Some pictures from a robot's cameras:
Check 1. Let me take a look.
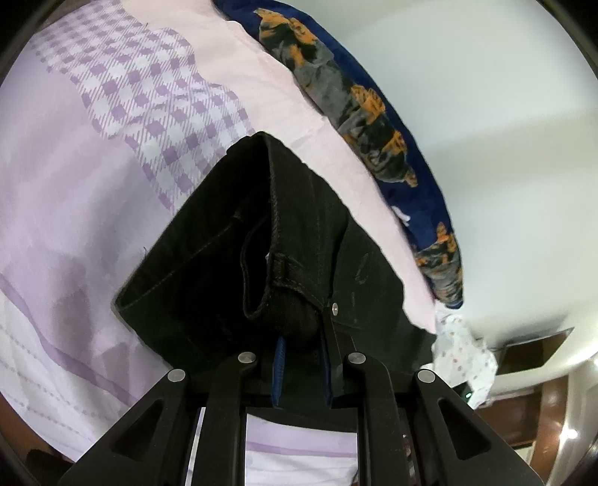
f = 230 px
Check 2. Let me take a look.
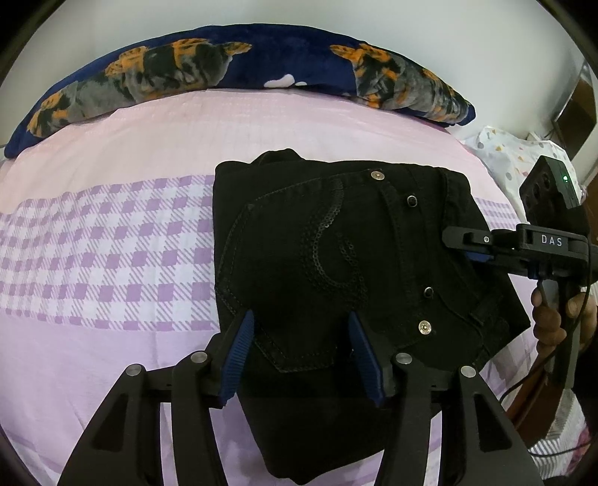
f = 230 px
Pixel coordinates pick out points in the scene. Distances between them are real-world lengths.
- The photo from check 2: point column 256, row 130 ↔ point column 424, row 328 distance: 26.6 centimetres
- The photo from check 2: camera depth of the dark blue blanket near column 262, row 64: 26.4 centimetres
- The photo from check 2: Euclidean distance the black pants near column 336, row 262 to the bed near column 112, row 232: 17.9 centimetres
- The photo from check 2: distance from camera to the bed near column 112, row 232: 14.4 centimetres
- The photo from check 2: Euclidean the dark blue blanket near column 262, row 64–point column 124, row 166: 25.2 centimetres
